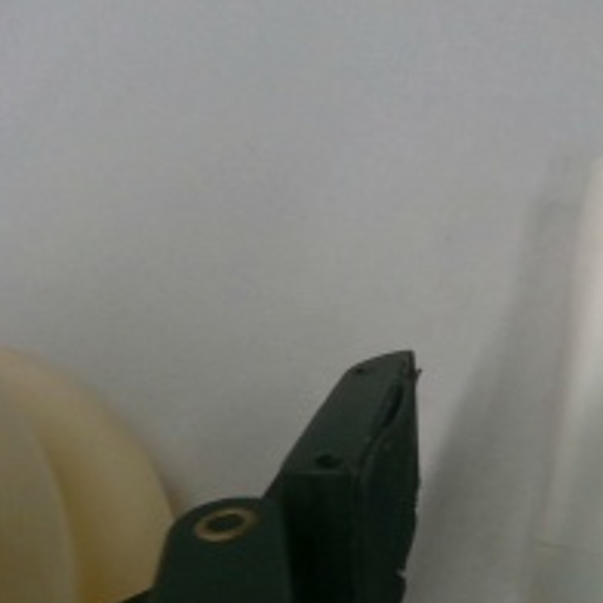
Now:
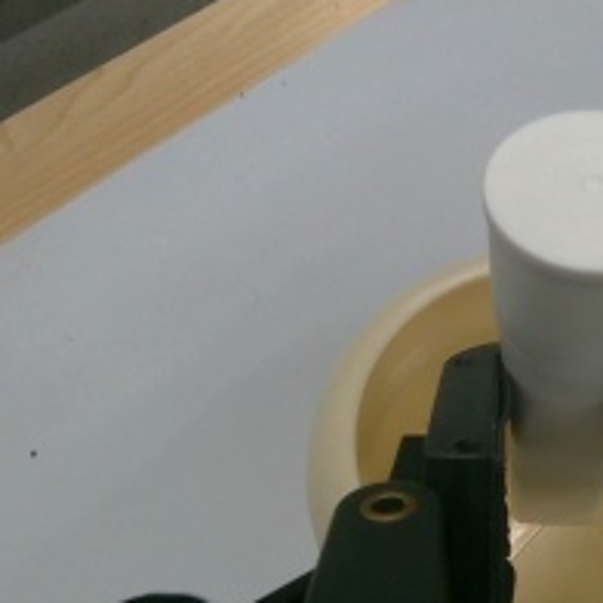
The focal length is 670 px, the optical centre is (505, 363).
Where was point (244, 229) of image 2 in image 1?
out of view
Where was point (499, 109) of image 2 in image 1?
out of view
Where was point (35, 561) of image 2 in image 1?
out of view
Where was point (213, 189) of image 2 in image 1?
out of view
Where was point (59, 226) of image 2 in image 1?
out of view
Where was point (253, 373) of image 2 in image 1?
out of view
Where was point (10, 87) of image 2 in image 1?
out of view
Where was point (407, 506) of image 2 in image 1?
on the gripper
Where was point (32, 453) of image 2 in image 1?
out of view
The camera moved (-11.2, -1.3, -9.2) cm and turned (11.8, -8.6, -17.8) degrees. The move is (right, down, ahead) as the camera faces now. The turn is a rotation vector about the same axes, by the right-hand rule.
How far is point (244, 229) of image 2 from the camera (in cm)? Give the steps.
Match in image 1: out of view, so can't triangulate
Depth: about 28.4 cm
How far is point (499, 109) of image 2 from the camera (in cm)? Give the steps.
Match in image 1: out of view, so can't triangulate
Depth: about 31.4 cm
